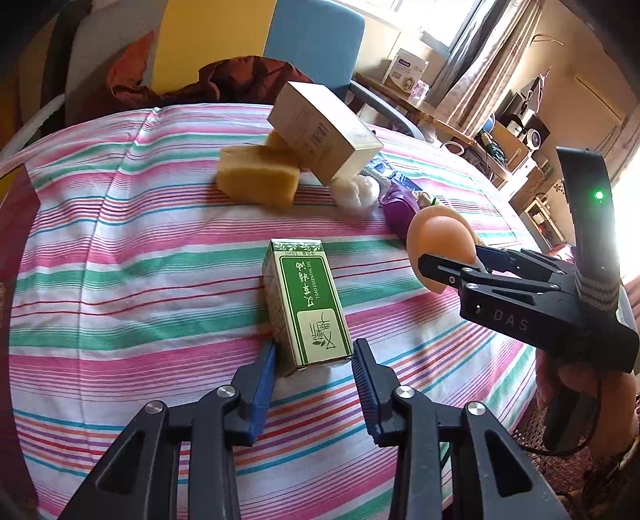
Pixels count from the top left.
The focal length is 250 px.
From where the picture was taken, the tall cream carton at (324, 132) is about 17.6 centimetres away.
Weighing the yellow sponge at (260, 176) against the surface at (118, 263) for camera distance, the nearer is the surface at (118, 263).
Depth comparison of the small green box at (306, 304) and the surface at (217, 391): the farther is the small green box at (306, 304).
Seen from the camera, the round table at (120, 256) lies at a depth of 13.2 centimetres.
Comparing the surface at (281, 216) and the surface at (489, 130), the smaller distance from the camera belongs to the surface at (281, 216).
